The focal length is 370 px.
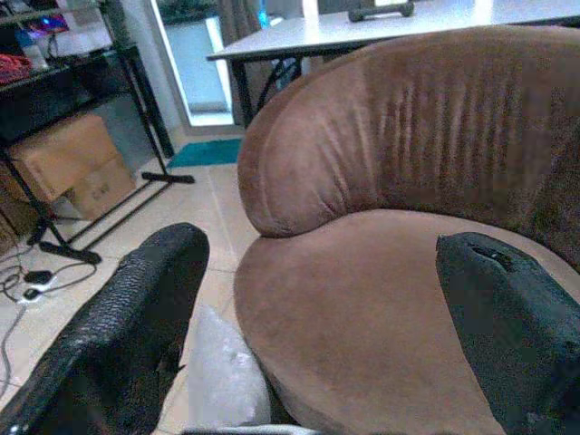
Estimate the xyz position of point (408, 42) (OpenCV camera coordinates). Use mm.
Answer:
(251, -378, 797)

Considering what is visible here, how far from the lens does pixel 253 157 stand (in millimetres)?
772

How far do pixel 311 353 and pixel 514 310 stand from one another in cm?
54.4

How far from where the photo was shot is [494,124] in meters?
0.698

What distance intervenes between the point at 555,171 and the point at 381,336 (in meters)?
0.426

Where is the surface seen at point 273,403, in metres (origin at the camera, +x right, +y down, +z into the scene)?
(-0.032, 0.308, 0.607)

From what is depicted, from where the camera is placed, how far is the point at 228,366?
1.969 feet

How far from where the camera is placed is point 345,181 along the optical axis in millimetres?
837

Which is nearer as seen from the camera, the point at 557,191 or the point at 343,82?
the point at 557,191

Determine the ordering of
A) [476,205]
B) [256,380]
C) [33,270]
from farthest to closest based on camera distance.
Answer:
[33,270] → [476,205] → [256,380]

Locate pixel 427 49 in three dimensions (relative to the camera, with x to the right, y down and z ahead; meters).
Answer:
(0.281, -0.348, 0.766)

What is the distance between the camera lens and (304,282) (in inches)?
26.79

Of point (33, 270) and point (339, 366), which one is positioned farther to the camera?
point (33, 270)

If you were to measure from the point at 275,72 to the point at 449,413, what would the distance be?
3.297 feet

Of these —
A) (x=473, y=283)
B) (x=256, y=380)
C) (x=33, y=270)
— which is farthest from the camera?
(x=33, y=270)

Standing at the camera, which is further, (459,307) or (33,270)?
(33,270)

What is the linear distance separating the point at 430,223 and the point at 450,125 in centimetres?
20.4

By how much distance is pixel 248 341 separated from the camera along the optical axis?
25.87 inches

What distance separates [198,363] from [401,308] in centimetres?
35.1

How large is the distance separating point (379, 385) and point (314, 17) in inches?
52.97

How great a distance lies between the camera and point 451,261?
0.093 metres

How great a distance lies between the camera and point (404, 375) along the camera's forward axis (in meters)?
0.513

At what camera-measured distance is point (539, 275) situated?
0.242 feet
